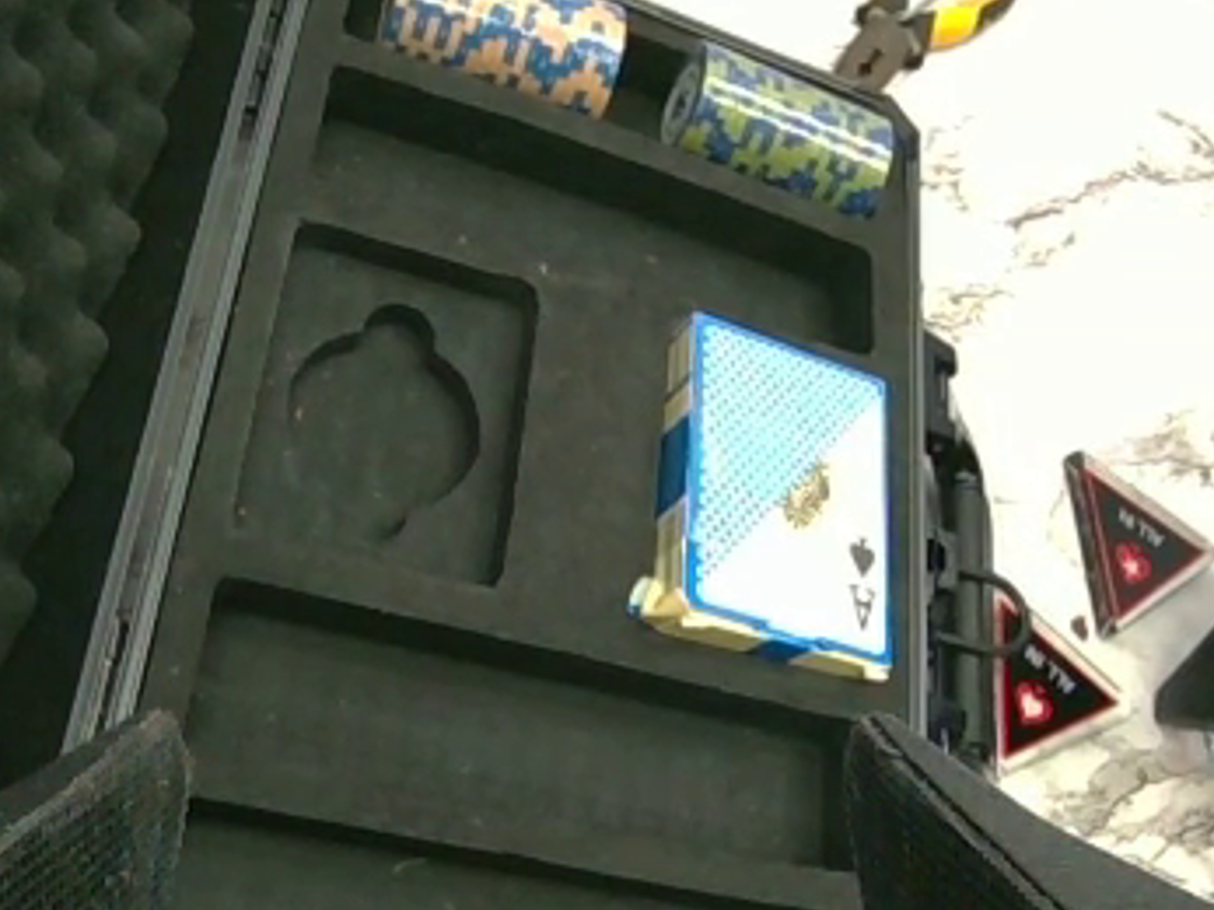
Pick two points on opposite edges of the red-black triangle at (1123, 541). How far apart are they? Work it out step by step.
Physical span ≈ 6.1 cm
Endpoints: (1065, 459), (1161, 596)
Apparent span = sqrt((1161 - 1065)^2 + (596 - 459)^2) = 167 px
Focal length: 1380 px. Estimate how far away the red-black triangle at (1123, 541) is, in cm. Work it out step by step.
Distance = focal length * physical span / apparent span = 1380 * 6.1 / 167 = 50.4 cm
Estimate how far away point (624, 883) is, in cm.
33.2
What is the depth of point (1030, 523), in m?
0.489
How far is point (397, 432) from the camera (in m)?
0.364
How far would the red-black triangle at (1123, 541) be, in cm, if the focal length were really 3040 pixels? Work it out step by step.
Distance = focal length * physical span / apparent span = 3040 * 6.1 / 167 = 111.0 cm
